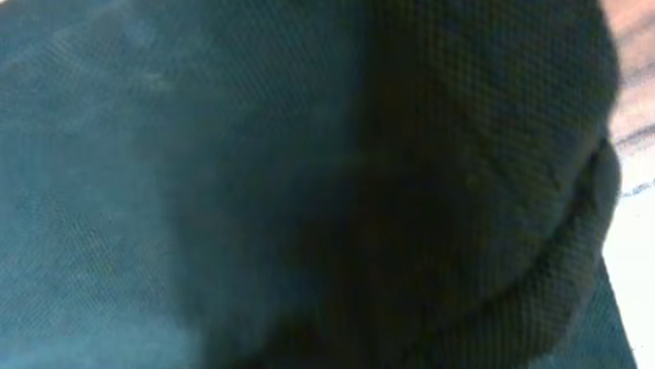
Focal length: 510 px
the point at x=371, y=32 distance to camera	8 cm
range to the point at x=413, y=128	8 cm
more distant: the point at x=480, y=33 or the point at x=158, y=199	the point at x=158, y=199
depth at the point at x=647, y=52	8 cm
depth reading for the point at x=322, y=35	8 cm
